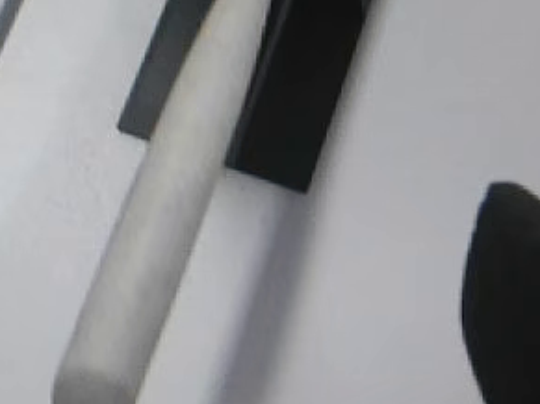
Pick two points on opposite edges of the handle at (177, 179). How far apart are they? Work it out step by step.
Physical size ~ 1.8 cm
Opposite edges: (139, 164), (211, 192)
Apparent size = sqrt((211 - 139)**2 + (192 - 164)**2) = 77 px
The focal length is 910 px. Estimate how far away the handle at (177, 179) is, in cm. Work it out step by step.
Distance from the camera = focal length * physical size / apparent size = 910 * 1.8 / 77 = 21.3 cm
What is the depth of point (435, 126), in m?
0.355
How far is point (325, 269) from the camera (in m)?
0.342
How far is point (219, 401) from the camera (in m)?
0.330
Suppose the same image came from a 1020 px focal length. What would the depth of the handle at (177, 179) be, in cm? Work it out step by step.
Distance from the camera = focal length * physical size / apparent size = 1020 * 1.8 / 77 = 23.8 cm
